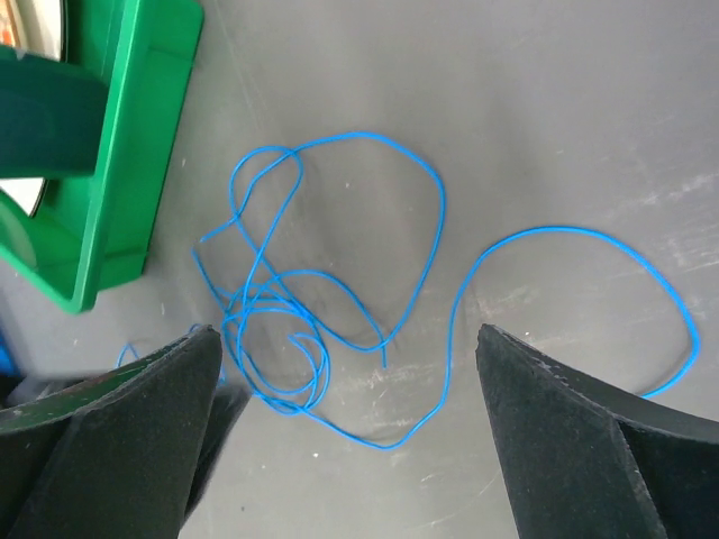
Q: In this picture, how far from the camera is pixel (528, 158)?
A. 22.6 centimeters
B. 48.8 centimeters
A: A. 22.6 centimeters
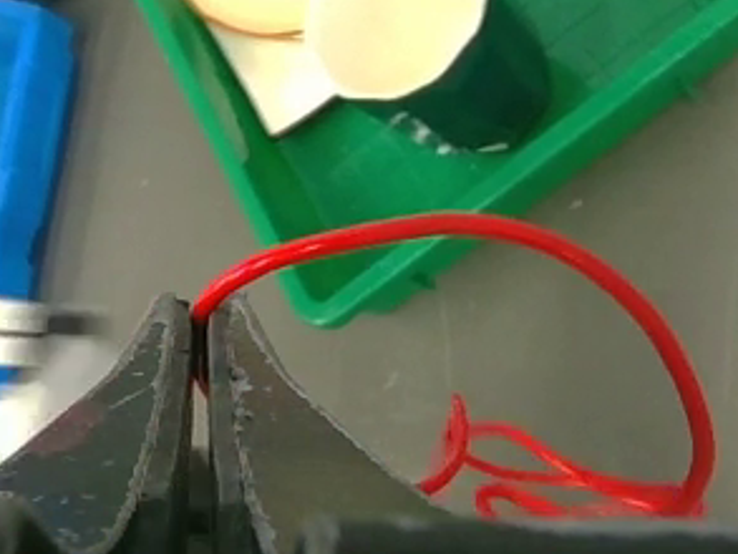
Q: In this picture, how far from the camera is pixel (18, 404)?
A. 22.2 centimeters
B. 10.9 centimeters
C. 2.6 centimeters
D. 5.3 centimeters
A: A. 22.2 centimeters
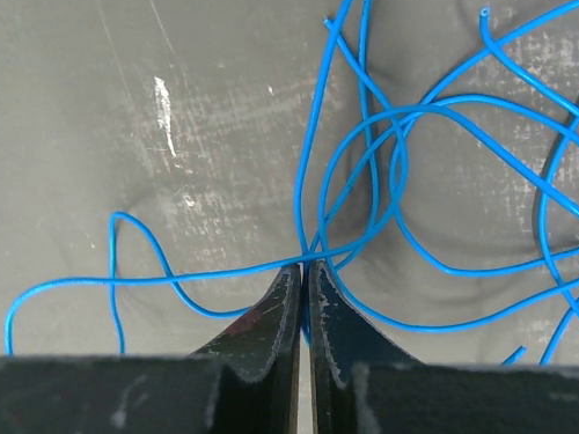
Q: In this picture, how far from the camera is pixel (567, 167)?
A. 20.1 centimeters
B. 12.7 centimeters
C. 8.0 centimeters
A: B. 12.7 centimeters
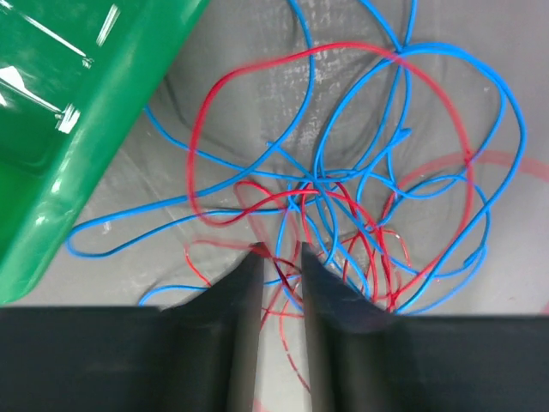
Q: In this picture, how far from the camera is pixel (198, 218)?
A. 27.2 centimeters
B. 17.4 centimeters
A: B. 17.4 centimeters
